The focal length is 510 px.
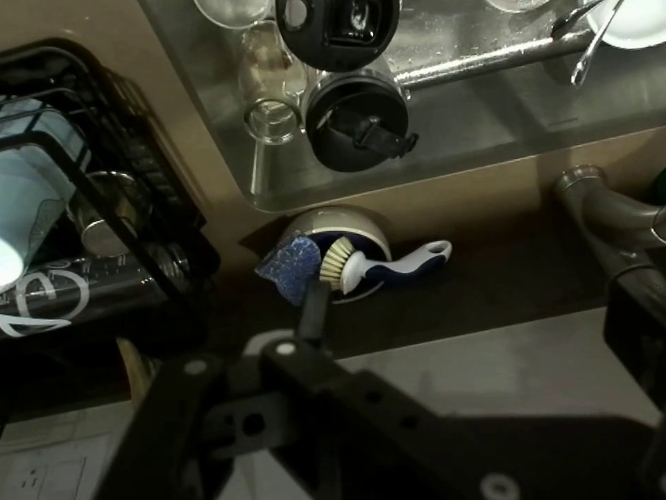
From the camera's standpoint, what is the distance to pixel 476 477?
2.74 inches

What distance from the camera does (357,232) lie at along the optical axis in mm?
537

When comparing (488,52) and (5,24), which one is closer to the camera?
(5,24)

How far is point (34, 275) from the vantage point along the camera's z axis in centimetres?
49.5

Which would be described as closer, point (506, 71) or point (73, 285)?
point (73, 285)

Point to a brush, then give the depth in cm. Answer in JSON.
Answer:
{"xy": [408, 267], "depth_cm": 55.8}

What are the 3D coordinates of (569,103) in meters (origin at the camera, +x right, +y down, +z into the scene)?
(0.273, -0.169, 0.569)

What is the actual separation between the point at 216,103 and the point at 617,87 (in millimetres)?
449

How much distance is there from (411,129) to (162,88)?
0.916ft

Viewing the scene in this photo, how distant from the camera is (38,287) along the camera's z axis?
49.3cm

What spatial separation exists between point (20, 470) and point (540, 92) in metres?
0.740

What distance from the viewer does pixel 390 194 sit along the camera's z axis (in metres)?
0.554

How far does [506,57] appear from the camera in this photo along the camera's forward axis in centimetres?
61.7

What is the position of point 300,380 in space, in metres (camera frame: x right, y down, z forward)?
(-0.006, 0.027, 0.105)

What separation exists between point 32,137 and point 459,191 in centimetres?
39.4

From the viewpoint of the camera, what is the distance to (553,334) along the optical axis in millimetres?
553

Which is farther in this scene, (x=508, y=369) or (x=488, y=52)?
(x=488, y=52)

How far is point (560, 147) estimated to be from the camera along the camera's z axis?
1.720 feet
